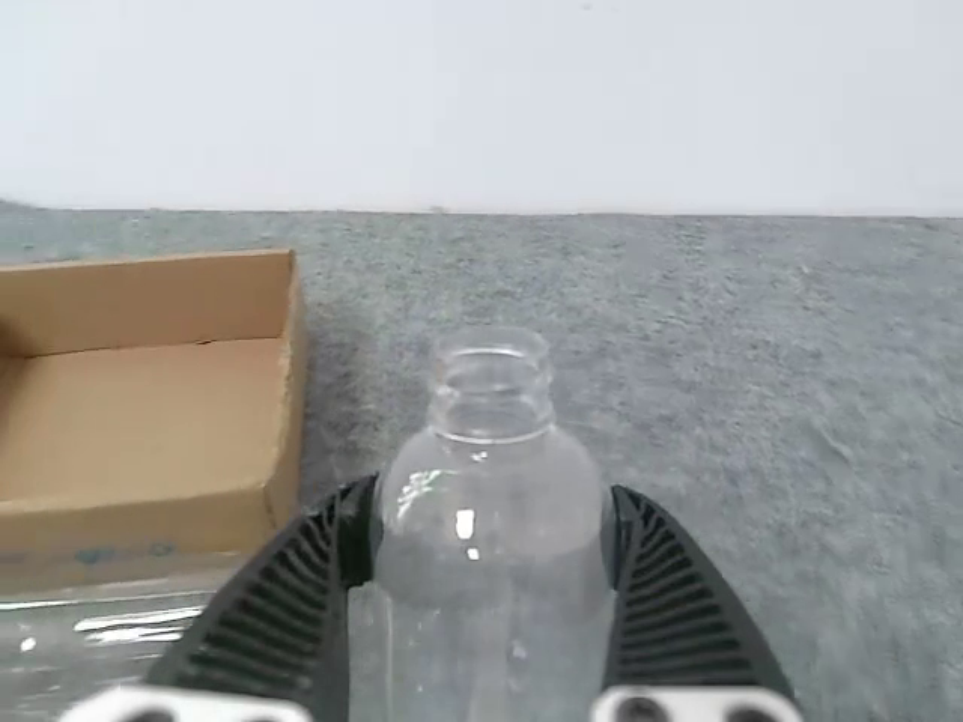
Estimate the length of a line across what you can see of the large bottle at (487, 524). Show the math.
Physical span ≈ 4.0 cm
Opposite edges: (375, 524), (610, 524)
Apparent span = 610 - 375 = 235 px
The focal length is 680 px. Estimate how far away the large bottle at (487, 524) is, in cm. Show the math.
Depth = focal length · physical span / apparent span = 680 · 4.0 / 235 = 11.6 cm
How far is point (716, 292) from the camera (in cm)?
40.9
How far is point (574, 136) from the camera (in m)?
0.451
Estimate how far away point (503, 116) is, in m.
0.442
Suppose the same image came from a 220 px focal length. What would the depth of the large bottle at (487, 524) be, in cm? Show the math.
Depth = focal length · physical span / apparent span = 220 · 4.0 / 235 = 3.7 cm
